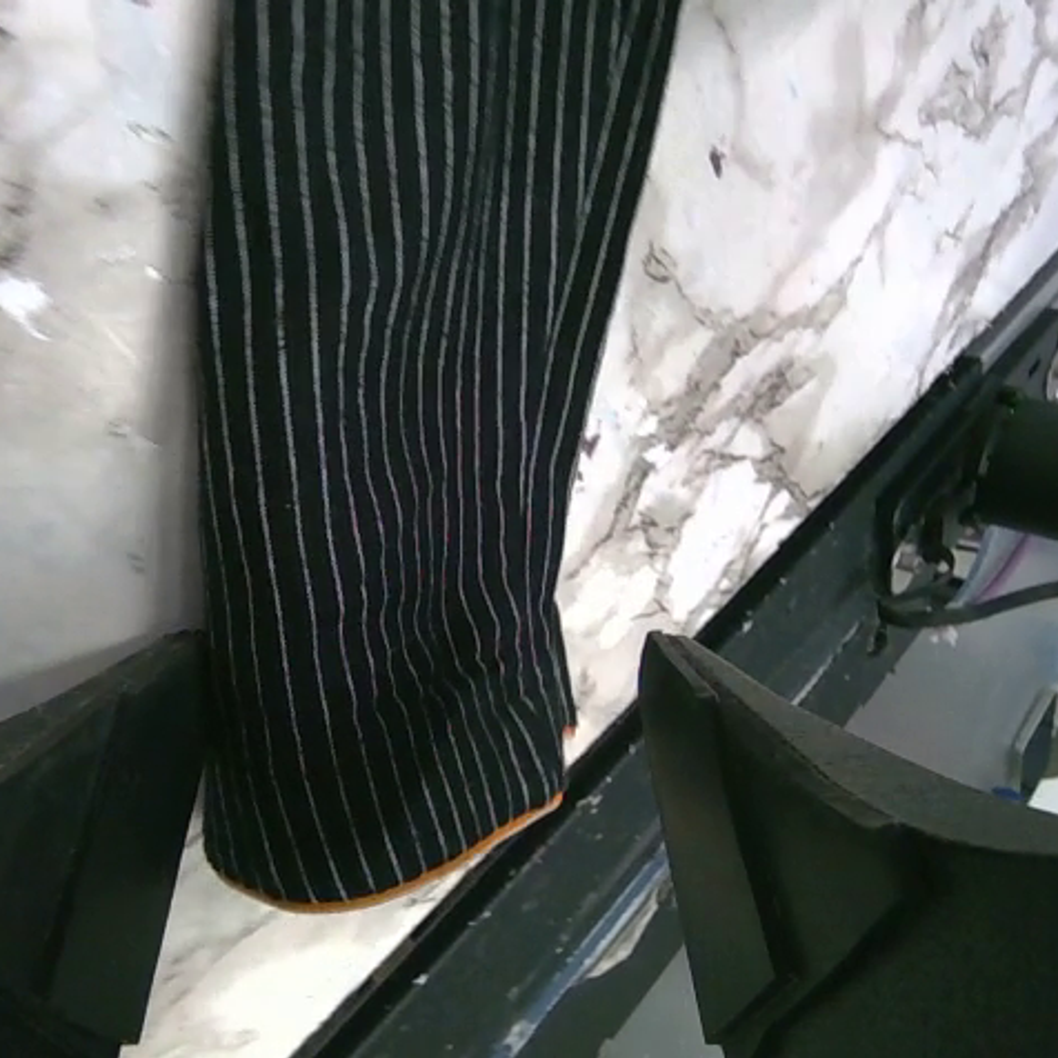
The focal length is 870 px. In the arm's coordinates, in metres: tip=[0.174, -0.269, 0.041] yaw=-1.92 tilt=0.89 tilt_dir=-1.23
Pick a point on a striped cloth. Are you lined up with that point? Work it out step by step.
Striped cloth: at (427, 161)
Going straight down, the gripper lands at: (373, 628)
Offset right in the picture ≈ 0.018 m
Offset up in the picture ≈ 0.079 m
Picture right, in the arm's axes = (cos(yaw), sin(yaw)) = (cos(-1.92), sin(-1.92)) = (-0.342, -0.940)
Picture up, in the arm's axes = (-sin(yaw), cos(yaw)) = (0.940, -0.342)
Move = offset right × picture right + offset up × picture up = 0.018 × (-0.342, -0.940) + 0.079 × (0.940, -0.342) = (0.068, -0.044) m
New position = tip + move = (0.174, -0.269) + (0.068, -0.044) = (0.242, -0.313) m
Length of the move = √(0.068² + (-0.044)²) = 0.081 m
Lined up (within 0.02 m)? 0.081 ≥ 0.02, so no
